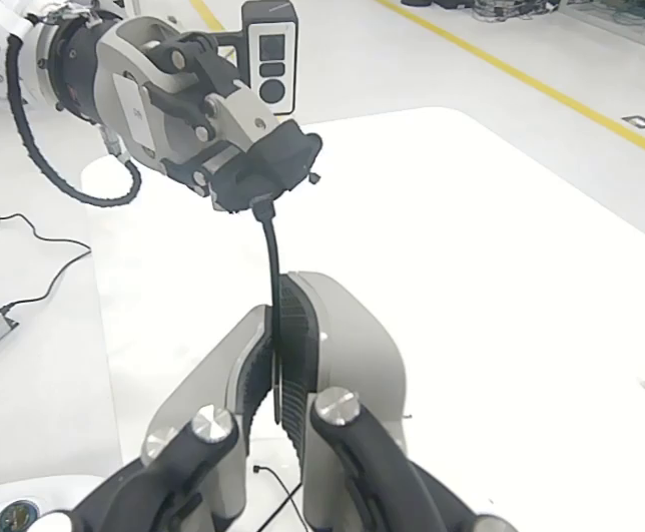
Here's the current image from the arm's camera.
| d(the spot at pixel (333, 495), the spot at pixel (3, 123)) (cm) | 255.8 |
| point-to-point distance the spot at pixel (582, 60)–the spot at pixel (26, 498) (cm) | 357.2 |
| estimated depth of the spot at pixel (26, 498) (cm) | 52.2 |
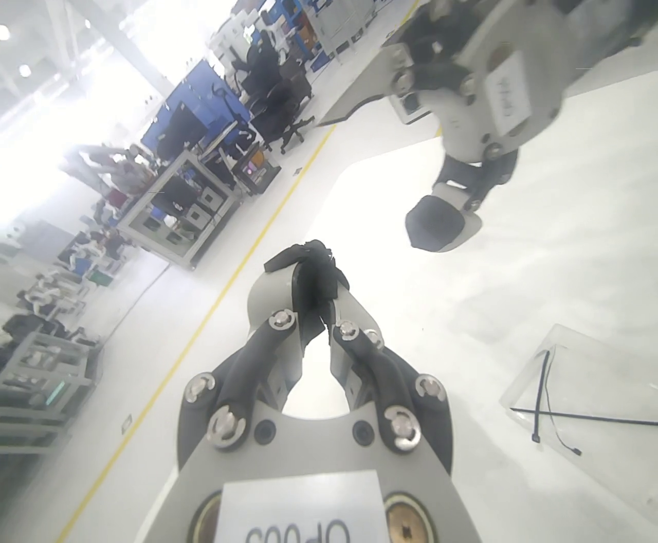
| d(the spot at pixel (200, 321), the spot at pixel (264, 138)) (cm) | 291.3 |
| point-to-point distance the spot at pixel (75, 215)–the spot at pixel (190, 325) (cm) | 438.5 |
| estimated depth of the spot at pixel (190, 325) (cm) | 223.7 |
